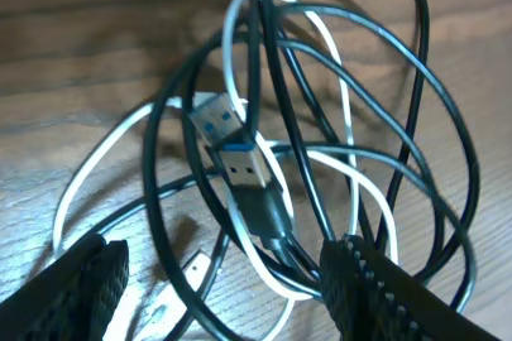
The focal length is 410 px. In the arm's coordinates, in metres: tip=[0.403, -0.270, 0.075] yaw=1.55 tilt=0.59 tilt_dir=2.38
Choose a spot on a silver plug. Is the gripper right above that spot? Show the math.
Silver plug: at (224, 120)
Going straight down, the gripper lands at: (142, 190)
Gap right in the picture ≈ 0.015 m
Gap up in the picture ≈ 0.030 m
Picture right, in the arm's axes = (cos(yaw), sin(yaw)) = (cos(1.55), sin(1.55)) = (0.021, 1.000)
Picture up, in the arm's axes = (-sin(yaw), cos(yaw)) = (-1.000, 0.021)
Move = gap right * picture right + gap up * picture up = 0.015 * (0.021, 1.000) + 0.030 * (-1.000, 0.021) = (-0.030, 0.016) m
Target = tip + move = (0.403, -0.270) + (-0.030, 0.016) = (0.373, -0.254) m
Length of the move = sqrt((-0.030)^2 + 0.016^2) = 0.034 m
Lined up (within 0.02 m)? 0.034 >= 0.02, so no
